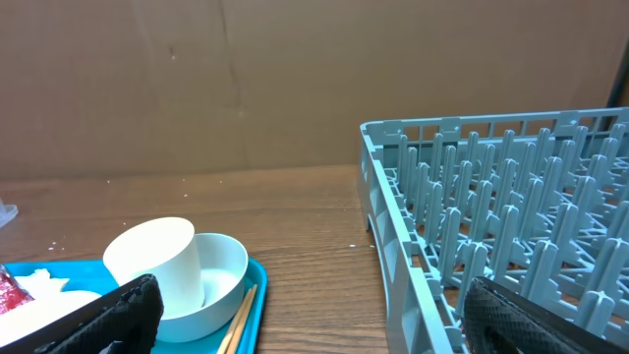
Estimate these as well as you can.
Quick one: depth of the point at <295, 140>? (Unit: millimeters) Return JSON. -> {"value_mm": 623}
Which object lies further away from the lens, the cup near <157, 261> or the point at <379, 274>? Return JSON. -> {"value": "point at <379, 274>"}
Identify the one closer to the camera: the point at <223, 169> or the point at <482, 256>. Return JSON. -> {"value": "point at <482, 256>"}
So how far is the cup near <157, 261> from the point at <209, 162>? (Unit: millimeters) Return JSON. -> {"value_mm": 403}
Report the depth value at the point at <193, 107>. (Unit: millimeters) Return JSON. -> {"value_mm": 599}
